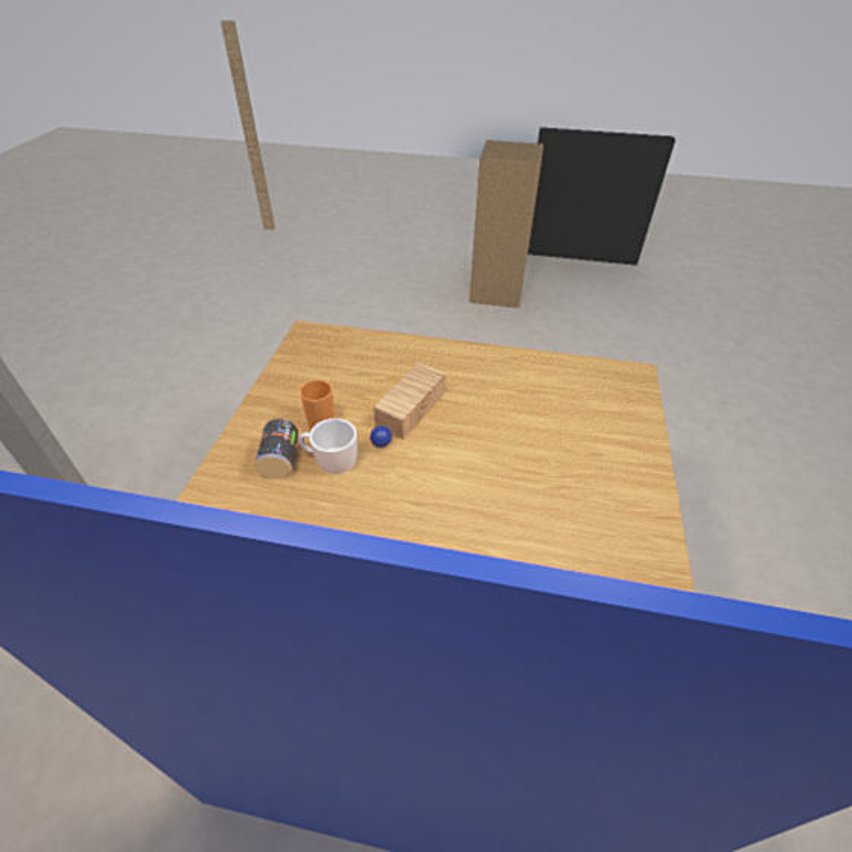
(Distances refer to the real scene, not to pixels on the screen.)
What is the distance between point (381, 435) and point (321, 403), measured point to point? 14.4 centimetres.
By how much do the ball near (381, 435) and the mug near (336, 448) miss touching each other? 3.4 centimetres.
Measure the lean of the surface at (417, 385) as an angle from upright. 90°.
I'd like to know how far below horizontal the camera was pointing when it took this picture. 45°.
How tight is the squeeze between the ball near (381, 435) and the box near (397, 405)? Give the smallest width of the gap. 1.2 centimetres.
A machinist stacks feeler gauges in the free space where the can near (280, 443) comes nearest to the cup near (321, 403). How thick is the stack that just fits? 3.5 centimetres.
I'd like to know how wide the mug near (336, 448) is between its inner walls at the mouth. 8.8 centimetres.
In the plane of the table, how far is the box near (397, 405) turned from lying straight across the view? 58°.
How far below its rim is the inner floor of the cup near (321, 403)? 10.2 centimetres.
